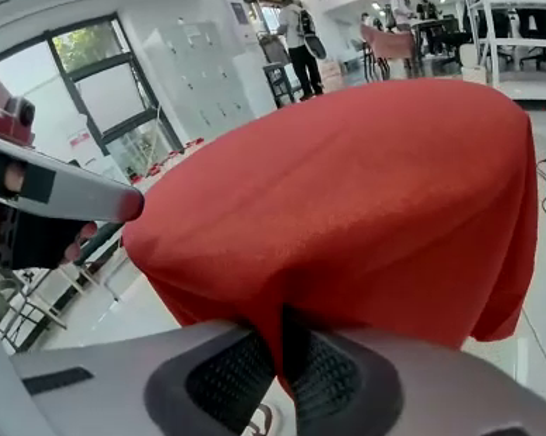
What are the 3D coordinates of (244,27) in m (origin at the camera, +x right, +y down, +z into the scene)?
(-0.566, -3.356, 2.977)

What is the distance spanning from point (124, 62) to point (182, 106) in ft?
3.38

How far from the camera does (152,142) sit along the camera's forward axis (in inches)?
99.51

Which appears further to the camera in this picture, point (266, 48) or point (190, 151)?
point (266, 48)

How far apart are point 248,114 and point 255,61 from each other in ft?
2.93

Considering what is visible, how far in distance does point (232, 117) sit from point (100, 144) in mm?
1607

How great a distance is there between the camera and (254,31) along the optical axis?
10.326ft

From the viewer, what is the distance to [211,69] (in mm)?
2208

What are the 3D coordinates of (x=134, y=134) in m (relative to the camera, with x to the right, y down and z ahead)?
(-1.751, -1.033, 2.326)

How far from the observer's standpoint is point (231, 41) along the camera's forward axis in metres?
2.41

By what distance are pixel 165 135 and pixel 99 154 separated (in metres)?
1.15

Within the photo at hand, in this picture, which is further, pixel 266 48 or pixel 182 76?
pixel 266 48

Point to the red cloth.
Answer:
(366, 190)

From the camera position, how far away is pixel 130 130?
2235 millimetres

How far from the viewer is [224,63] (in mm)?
2324

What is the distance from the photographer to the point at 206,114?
2.25 m

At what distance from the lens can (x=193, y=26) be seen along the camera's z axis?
191.7 cm
